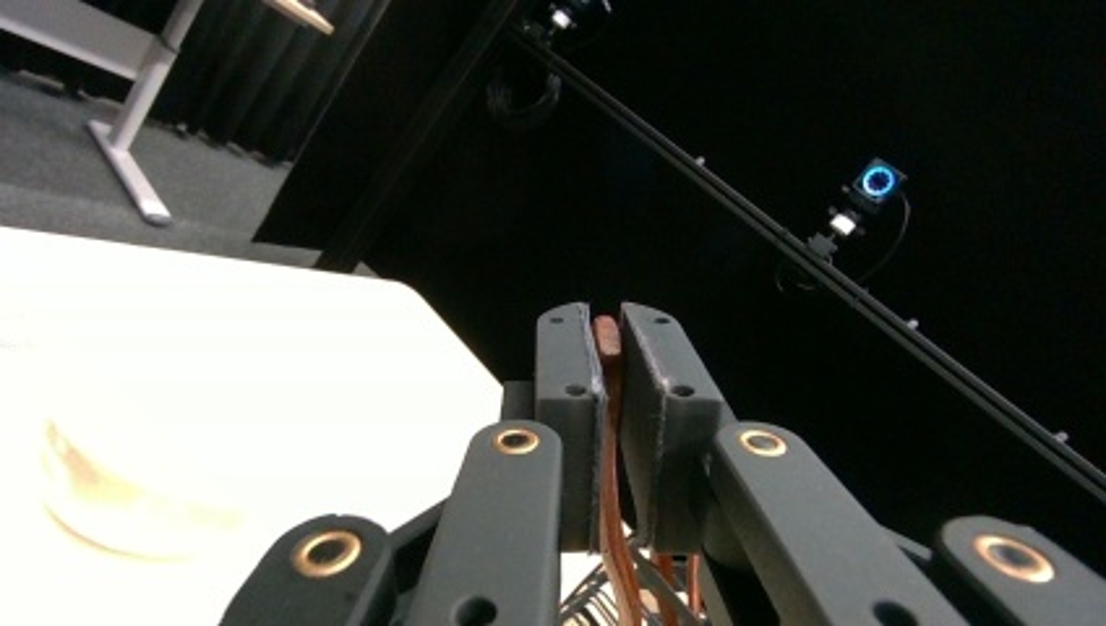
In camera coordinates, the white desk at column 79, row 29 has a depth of 157.0 centimetres.
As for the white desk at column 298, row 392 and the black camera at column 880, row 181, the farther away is the black camera.
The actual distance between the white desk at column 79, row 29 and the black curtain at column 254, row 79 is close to 65.8 centimetres.
